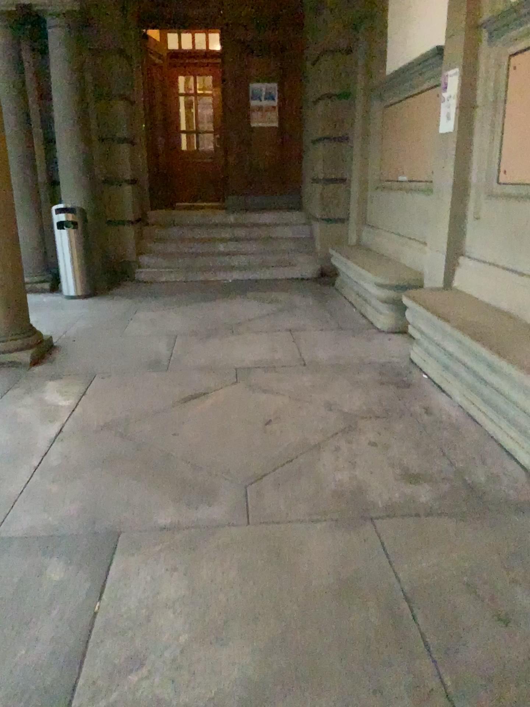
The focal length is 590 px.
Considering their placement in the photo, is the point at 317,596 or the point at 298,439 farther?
the point at 298,439

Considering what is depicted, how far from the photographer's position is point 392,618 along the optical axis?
5.87 ft

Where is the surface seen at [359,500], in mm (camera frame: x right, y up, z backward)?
(394, -640, -2438)

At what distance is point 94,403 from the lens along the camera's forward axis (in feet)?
11.5

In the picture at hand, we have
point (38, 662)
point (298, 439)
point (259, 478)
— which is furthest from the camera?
point (298, 439)

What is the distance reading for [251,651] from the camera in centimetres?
167

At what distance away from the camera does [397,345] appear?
4.53 metres

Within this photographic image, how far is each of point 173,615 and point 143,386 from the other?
2079 millimetres

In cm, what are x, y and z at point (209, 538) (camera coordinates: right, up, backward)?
(-20, -72, -220)

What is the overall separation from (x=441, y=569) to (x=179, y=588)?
893 mm

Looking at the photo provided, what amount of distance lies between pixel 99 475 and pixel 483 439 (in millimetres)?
1891

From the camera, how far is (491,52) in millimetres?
3797

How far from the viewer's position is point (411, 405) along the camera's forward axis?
11.1ft

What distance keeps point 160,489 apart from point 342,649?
3.73 ft

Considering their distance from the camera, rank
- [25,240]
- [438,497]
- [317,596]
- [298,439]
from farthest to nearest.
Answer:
[25,240] > [298,439] > [438,497] > [317,596]

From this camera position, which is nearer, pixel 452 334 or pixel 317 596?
pixel 317 596

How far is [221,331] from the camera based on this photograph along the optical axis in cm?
489

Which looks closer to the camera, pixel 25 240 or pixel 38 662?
pixel 38 662

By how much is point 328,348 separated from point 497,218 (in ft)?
4.83

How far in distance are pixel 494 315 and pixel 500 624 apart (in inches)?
75.5

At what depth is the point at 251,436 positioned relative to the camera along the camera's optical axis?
3059 mm

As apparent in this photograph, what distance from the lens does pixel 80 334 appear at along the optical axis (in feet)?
15.9

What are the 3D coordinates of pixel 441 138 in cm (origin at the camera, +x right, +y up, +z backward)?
(132, 155, -438)
